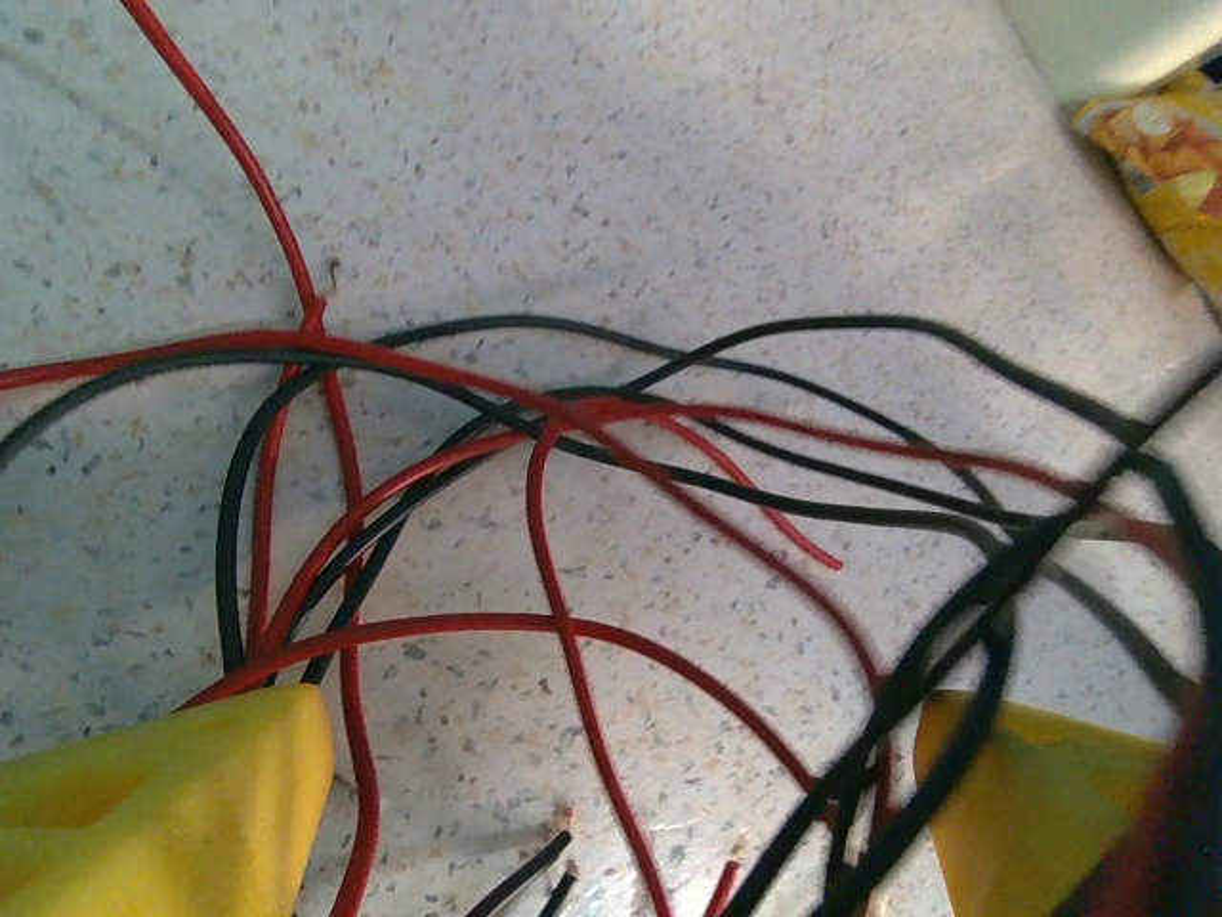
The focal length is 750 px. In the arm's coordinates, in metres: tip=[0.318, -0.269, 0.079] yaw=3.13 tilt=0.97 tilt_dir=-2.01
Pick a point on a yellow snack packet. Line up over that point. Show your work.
Yellow snack packet: pixel (1159, 138)
Spot straight below the gripper: (449, 737)
Error right in the picture: about 0.330 m
Error up in the picture: about 0.287 m
Picture right, in the arm's axes = (cos(yaw), sin(yaw)) = (cos(3.13), sin(3.13)) = (-1.000, 0.012)
Picture up, in the arm's axes = (-sin(yaw), cos(yaw)) = (-0.012, -1.000)
Move = error right * picture right + error up * picture up = 0.330 * (-1.000, 0.012) + 0.287 * (-0.012, -1.000) = (-0.333, -0.283) m
Target = tip + move = (0.318, -0.269) + (-0.333, -0.283) = (-0.015, -0.552) m
Length of the move = sqrt((-0.333)^2 + (-0.283)^2) = 0.437 m
Lined up to begin with (within 0.02 m)? 0.437 >= 0.02, so no
